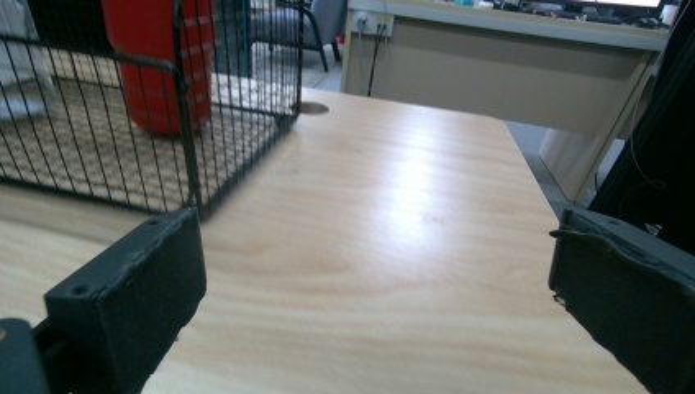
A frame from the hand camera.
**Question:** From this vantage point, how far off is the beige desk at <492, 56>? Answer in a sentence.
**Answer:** The estimated depth of the beige desk at <492, 56> from the camera is 149cm.

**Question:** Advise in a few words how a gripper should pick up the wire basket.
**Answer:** Grip its rim and lift it level.

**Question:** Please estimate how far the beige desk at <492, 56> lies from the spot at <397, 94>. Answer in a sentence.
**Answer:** The straight-line distance between the beige desk at <492, 56> and the spot at <397, 94> is 42cm.

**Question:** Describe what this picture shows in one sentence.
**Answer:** A gripper's two dark jaws are held over a light wooden table with a black wire basket holding a red object, with another desk and a chair in the background.

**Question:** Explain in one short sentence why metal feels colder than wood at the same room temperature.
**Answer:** Metal conducts heat away from your skin faster than wood does.

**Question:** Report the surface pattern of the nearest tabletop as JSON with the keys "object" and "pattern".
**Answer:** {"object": "tabletop", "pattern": "wood grain"}

